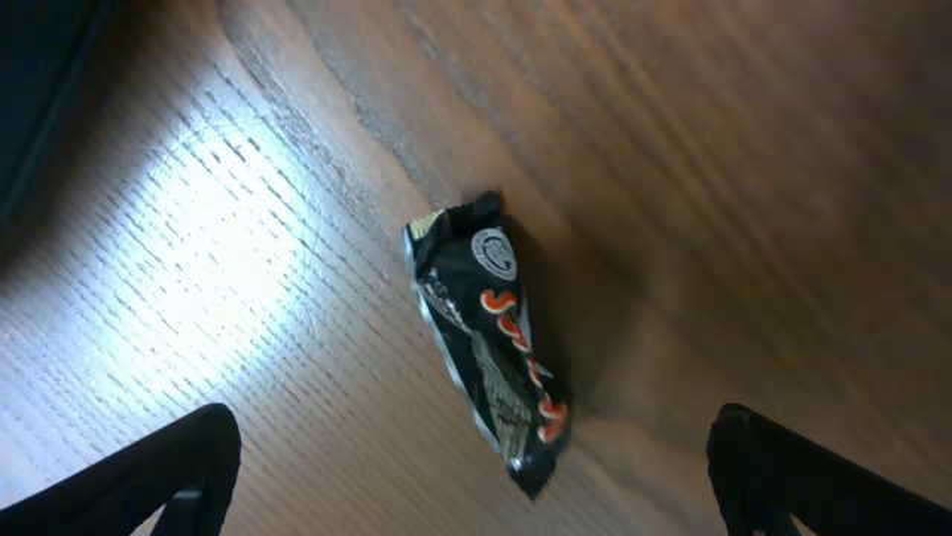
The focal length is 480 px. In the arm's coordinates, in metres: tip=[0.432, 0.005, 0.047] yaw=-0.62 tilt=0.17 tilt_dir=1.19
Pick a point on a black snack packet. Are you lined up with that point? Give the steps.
Black snack packet: at (461, 258)
Going straight down, the gripper lands at: (477, 360)
Offset right in the picture: about -0.005 m
Offset up in the picture: about 0.027 m
Picture right, in the arm's axes = (cos(yaw), sin(yaw)) = (cos(-0.62), sin(-0.62)) = (0.814, -0.581)
Picture up, in the arm's axes = (-sin(yaw), cos(yaw)) = (0.581, 0.814)
Move = offset right * picture right + offset up * picture up = -0.005 * (0.814, -0.581) + 0.027 * (0.581, 0.814) = (0.012, 0.025) m
Target = tip + move = (0.432, 0.005) + (0.012, 0.025) = (0.444, 0.030) m
Distance to move = sqrt(0.012^2 + 0.025^2) = 0.028 m
Lined up (within 0.02 m)? 0.028 >= 0.02, so no
